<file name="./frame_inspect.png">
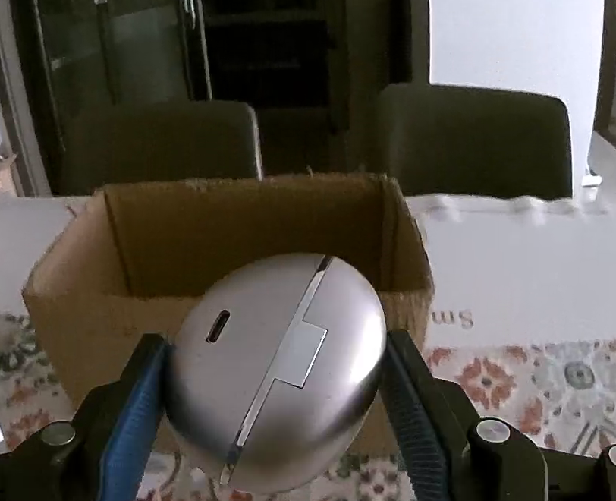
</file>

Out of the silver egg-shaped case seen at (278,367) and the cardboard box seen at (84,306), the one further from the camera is the cardboard box.
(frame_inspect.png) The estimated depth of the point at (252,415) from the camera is 94 mm.
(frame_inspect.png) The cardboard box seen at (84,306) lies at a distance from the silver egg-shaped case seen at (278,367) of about 170 mm.
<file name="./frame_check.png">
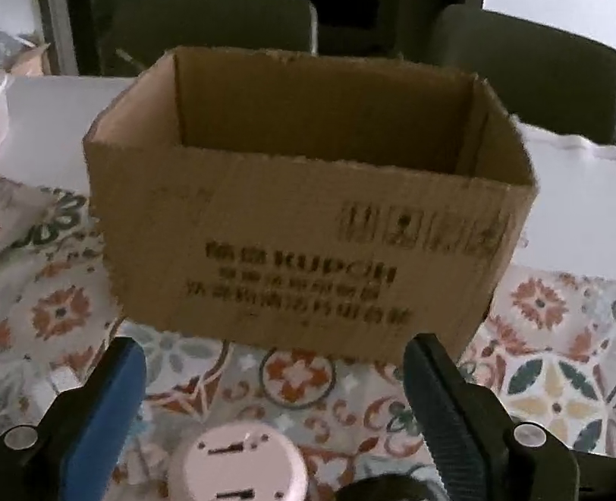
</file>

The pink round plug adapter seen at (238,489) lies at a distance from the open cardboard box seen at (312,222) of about 136 mm.
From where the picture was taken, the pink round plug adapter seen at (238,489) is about 206 mm away.
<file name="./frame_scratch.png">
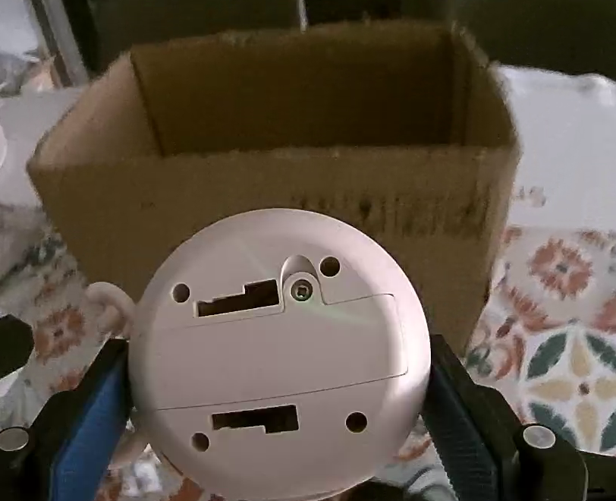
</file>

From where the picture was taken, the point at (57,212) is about 216 mm away.
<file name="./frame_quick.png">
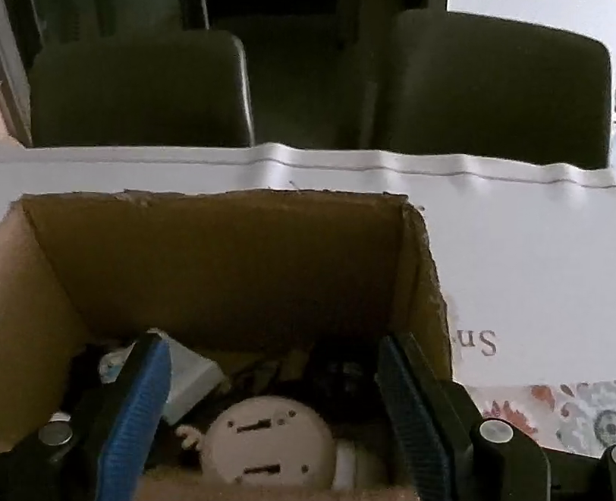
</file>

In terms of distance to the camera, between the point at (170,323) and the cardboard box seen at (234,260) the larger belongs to the point at (170,323).
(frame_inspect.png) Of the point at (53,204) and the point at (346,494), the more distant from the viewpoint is the point at (53,204).
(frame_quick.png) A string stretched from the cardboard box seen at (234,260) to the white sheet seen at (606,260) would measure 359 mm.
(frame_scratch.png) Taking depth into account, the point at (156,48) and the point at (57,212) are 145 mm apart.
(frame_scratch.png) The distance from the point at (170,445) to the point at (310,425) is 31 mm.
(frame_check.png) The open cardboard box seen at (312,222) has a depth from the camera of 226 mm.
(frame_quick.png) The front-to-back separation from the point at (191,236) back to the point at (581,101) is 340 mm.
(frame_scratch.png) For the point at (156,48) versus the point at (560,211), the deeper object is the point at (560,211).
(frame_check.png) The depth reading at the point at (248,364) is 301 mm.
